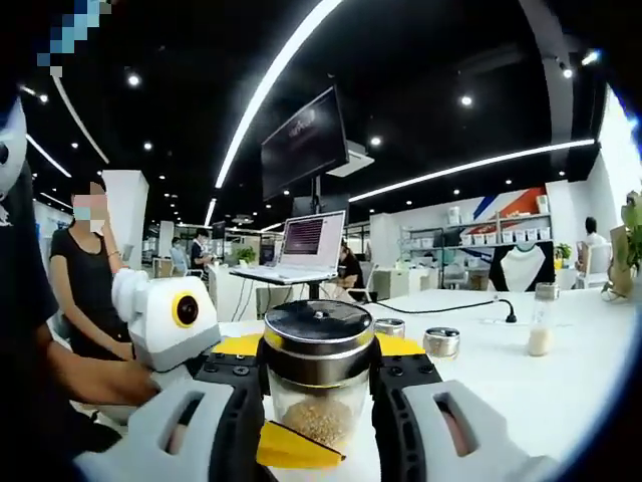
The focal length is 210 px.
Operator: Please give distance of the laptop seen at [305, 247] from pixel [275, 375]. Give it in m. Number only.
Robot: 0.80
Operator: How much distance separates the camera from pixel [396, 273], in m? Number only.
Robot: 3.38
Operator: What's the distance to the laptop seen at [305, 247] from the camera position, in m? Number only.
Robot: 0.89
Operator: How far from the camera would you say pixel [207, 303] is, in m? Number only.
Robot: 0.15
